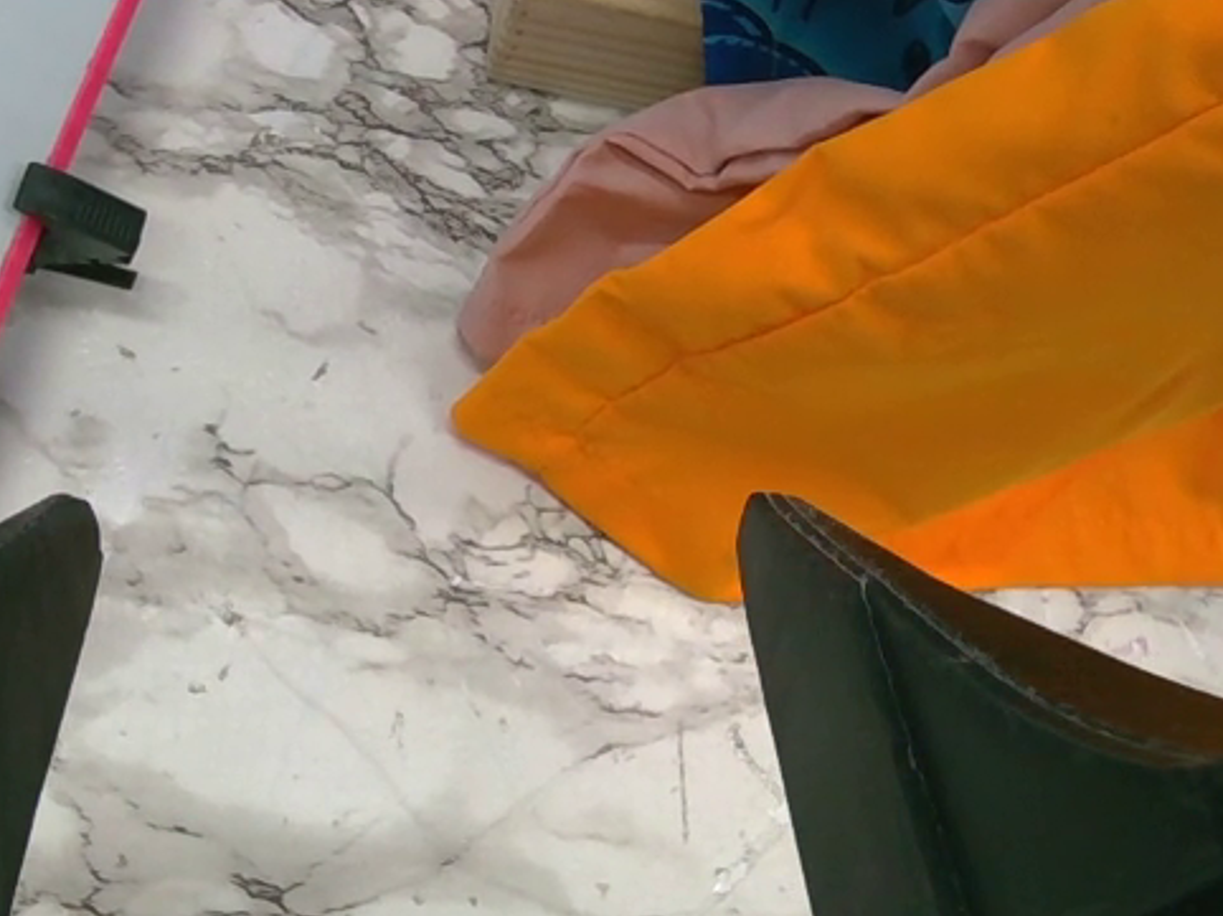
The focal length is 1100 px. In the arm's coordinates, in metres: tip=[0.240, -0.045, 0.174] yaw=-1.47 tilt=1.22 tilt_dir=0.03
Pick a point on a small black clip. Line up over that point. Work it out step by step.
Small black clip: at (90, 222)
Going straight down, the gripper lands at: (320, 646)
Error right in the image ≈ -0.067 m
Error up in the image ≈ 0.097 m
Image right, in the arm's axes = (cos(yaw), sin(yaw)) = (cos(-1.47), sin(-1.47)) = (0.101, -0.995)
Image up, in the arm's axes = (-sin(yaw), cos(yaw)) = (0.995, 0.101)
Move = error right · image right + error up · image up = -0.067 · (0.101, -0.995) + 0.097 · (0.995, 0.101) = (0.090, 0.076) m
Goal = tip + move = (0.240, -0.045) + (0.090, 0.076) = (0.330, 0.031) m
Distance to move = √(0.090² + 0.076²) = 0.118 m
Lined up before moving (within 0.02 m)? 0.118 ≥ 0.02, so no
